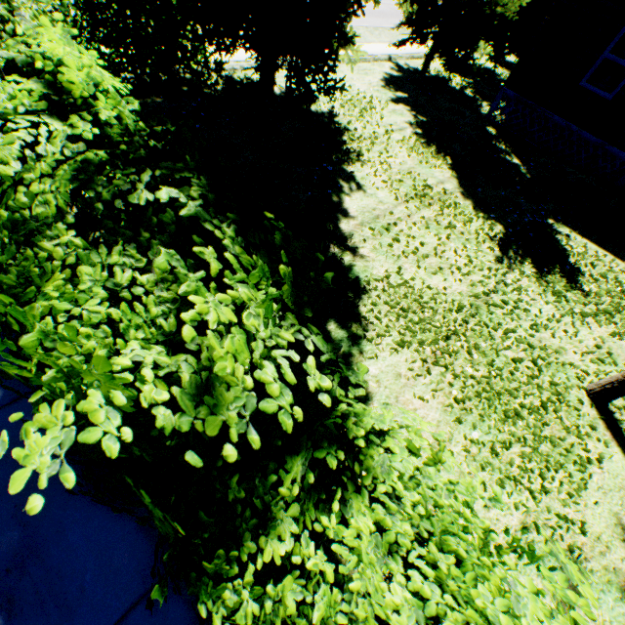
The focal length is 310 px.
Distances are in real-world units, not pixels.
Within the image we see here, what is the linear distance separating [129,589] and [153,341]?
2416 mm

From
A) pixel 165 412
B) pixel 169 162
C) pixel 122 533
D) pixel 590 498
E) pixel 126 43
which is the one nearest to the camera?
pixel 165 412

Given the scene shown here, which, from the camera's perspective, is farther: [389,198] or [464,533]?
[389,198]

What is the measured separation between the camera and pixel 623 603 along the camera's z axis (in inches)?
135

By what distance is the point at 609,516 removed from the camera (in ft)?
13.1

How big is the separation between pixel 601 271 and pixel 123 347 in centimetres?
959

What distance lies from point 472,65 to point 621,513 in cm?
1507

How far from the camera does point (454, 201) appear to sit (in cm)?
758

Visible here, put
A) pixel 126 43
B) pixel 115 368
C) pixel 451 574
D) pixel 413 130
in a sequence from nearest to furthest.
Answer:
pixel 115 368 → pixel 451 574 → pixel 126 43 → pixel 413 130

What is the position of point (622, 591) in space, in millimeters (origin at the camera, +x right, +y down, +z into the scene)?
(3478, 3128, 3506)

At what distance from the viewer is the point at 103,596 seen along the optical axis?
251cm

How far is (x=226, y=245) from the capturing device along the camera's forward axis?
1.61 meters

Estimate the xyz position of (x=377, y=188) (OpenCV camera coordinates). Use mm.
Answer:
(1493, -2840, 7184)

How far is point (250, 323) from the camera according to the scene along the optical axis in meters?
1.47

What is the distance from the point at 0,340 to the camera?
5.89ft

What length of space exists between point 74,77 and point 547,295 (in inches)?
308

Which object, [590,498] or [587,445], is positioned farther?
[587,445]

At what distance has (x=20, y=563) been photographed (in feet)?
8.22

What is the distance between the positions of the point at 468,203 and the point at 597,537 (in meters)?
6.80

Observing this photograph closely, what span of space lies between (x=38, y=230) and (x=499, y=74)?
22.0 m

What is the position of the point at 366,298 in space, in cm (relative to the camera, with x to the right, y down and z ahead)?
(90, -23, 518)

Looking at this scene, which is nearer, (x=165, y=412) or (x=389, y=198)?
(x=165, y=412)

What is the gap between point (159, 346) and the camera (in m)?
1.64
